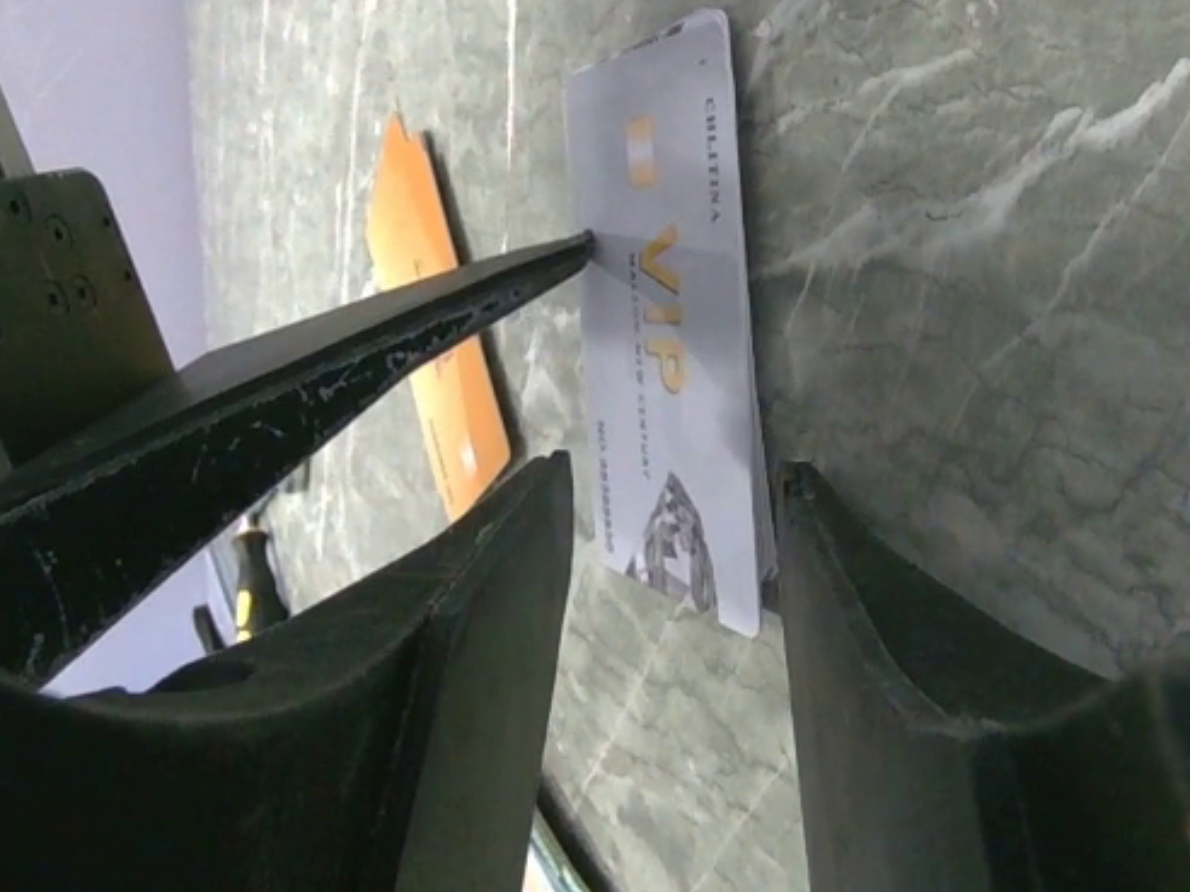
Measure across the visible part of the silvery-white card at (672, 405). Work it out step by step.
Physical size ≈ 9.4 cm
Edge pixels: (643, 45), (689, 601)
Apparent size = √((689 - 643)² + (601 - 45)²) = 558 px
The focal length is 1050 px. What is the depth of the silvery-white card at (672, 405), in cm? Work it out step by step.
Depth = focal length × physical size / apparent size = 1050 × 9.4 / 558 = 17.7 cm
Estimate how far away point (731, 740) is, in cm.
17.9
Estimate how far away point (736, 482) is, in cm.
16.2
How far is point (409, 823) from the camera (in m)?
0.070
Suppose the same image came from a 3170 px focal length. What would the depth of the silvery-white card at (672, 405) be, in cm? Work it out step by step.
Depth = focal length × physical size / apparent size = 3170 × 9.4 / 558 = 53.4 cm
